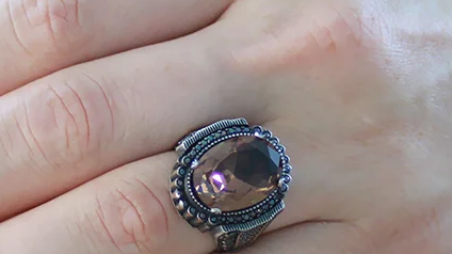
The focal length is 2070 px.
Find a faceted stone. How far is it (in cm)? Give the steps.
Location: (237, 173)
Endpoints: (195, 190), (279, 156)
Size in pixels = √((279 − 195)² + (190 − 156)²) = 91 px
Real size ≈ 1.7 cm
Distance from the camera = focal length × real size / size in pixels = 2070 × 1.7 / 91 = 38.7 cm
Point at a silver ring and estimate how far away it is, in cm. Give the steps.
Location: (230, 181)
Endpoints: (221, 252), (238, 120)
Size in pixels = √((238 − 221)² + (252 − 120)²) = 133 px
Real size ≈ 2.5 cm
Distance from the camera = focal length × real size / size in pixels = 2070 × 2.5 / 133 = 38.9 cm
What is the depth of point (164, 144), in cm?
39.5
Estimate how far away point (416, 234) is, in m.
0.404
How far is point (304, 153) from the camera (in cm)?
39.7
